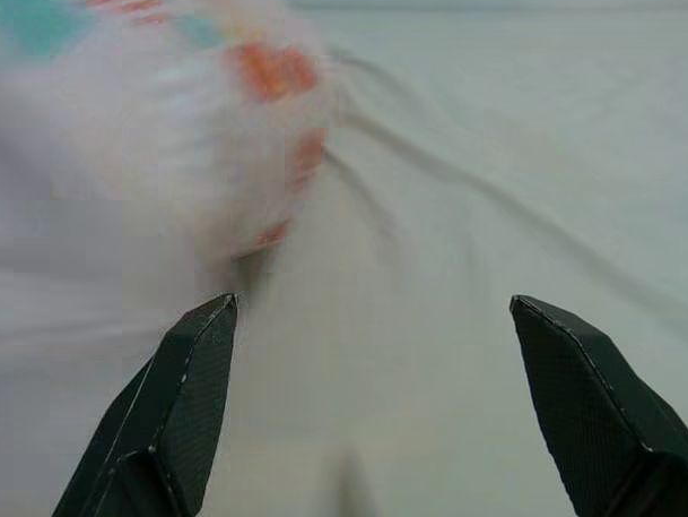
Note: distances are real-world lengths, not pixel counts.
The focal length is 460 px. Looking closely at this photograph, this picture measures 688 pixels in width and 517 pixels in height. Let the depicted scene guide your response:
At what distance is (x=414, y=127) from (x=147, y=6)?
1.114ft

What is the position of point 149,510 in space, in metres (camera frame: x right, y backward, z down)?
(-0.029, -0.069, 0.037)

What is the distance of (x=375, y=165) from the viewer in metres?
0.418

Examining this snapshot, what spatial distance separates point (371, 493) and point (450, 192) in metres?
0.247

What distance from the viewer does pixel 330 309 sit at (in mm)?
291

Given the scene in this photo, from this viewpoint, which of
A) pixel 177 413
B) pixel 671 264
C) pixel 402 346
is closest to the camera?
pixel 177 413

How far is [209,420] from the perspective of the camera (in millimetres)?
86

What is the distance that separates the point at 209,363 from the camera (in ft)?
0.291

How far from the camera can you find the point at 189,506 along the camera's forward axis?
7.6 cm

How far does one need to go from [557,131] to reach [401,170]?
179mm

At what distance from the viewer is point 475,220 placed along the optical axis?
1.163 ft

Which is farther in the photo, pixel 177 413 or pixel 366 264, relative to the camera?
pixel 366 264

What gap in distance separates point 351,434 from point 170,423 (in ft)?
0.564

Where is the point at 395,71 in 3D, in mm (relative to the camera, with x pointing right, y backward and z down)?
(67, -594, -242)

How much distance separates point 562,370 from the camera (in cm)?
8.8

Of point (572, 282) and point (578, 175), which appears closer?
point (572, 282)

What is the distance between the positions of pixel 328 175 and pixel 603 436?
1.160 ft

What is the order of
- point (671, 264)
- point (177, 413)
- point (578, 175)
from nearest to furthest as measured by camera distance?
point (177, 413) → point (671, 264) → point (578, 175)

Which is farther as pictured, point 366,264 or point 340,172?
point 340,172

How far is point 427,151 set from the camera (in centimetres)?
43.6

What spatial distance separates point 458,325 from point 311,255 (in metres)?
0.114

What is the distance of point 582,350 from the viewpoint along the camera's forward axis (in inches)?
3.26

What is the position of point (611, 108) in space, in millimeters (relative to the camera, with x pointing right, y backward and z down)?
(296, -508, -166)
